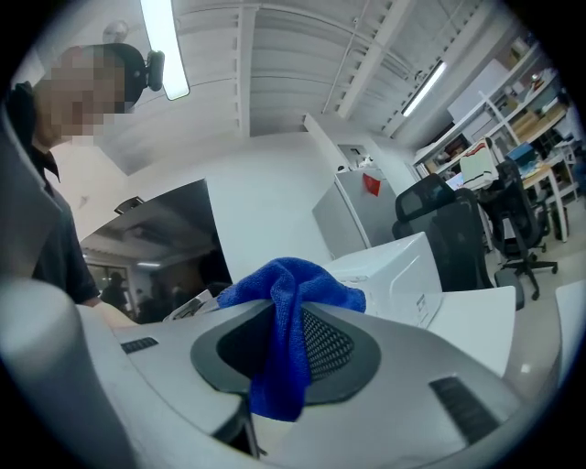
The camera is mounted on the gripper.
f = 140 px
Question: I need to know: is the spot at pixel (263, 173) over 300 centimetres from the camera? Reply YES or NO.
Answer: NO

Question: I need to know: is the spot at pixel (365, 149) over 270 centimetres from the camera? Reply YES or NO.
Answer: NO

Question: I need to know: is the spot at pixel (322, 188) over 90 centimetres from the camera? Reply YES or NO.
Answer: YES

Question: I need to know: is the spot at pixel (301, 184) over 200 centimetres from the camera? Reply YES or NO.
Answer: NO

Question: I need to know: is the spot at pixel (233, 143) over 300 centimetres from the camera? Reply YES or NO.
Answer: NO

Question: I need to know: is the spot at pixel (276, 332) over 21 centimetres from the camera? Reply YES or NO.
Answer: NO

